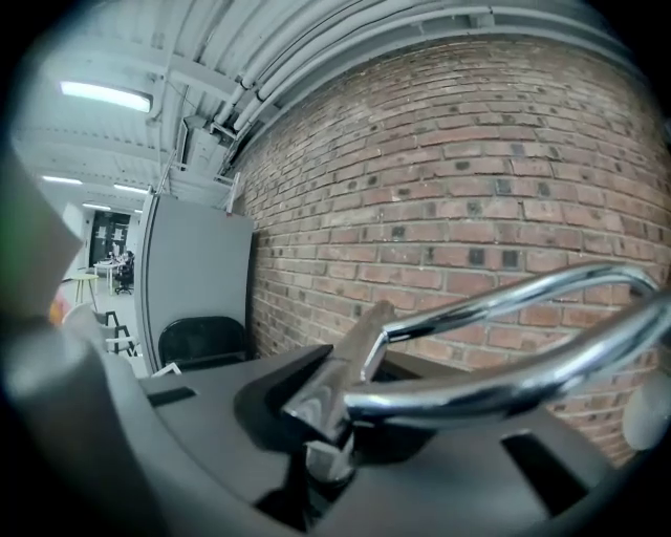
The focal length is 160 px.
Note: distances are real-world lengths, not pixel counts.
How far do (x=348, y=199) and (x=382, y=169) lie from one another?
149 mm

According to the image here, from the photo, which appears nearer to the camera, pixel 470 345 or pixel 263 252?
pixel 470 345

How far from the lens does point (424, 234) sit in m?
0.372

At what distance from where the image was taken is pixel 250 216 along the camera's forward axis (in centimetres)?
102.1

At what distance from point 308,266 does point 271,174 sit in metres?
0.749

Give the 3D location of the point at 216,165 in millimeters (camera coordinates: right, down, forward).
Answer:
(-1569, -1312, 1489)

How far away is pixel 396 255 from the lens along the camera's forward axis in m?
0.412

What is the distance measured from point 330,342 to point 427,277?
0.378 meters

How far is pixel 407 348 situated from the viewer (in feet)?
1.230

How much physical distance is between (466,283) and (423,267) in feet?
0.359

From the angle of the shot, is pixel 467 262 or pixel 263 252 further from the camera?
pixel 263 252

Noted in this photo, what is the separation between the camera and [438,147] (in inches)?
13.54

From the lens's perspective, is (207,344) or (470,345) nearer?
(470,345)

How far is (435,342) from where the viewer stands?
13.21 inches

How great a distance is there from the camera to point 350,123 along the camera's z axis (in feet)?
1.764

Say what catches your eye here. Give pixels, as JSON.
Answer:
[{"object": "grey bracket", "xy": [333, 390]}, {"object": "chrome rods", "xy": [504, 383]}]

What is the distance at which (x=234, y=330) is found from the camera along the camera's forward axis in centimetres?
68.8

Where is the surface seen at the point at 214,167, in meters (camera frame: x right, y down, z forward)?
(-1.603, -1.292, 1.494)
